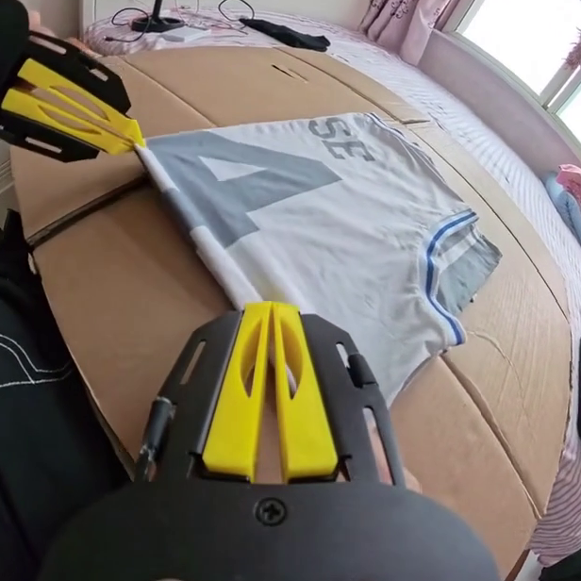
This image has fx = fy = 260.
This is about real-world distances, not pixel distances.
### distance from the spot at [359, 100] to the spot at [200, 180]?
Around 67.0 cm, point to point.

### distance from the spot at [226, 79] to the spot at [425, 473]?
Around 81.5 cm, point to point.

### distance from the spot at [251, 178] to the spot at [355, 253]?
Around 16.7 cm, point to point.

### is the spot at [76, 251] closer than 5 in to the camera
No.

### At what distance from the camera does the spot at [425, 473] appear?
About 23.0 cm.

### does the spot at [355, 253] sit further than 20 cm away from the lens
Yes.

